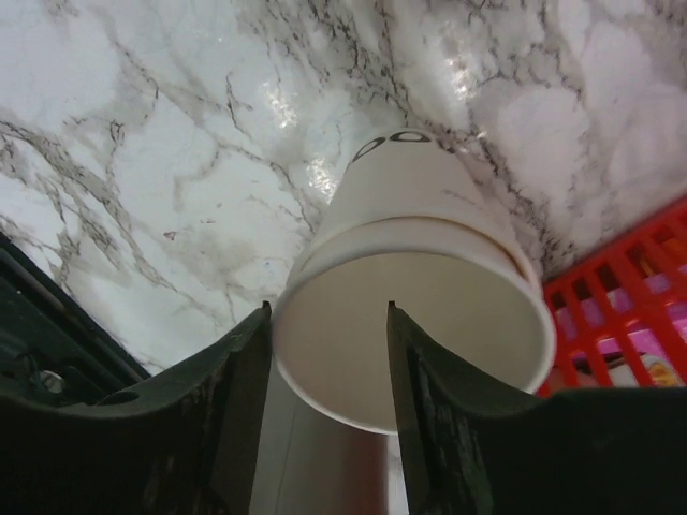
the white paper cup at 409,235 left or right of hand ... right
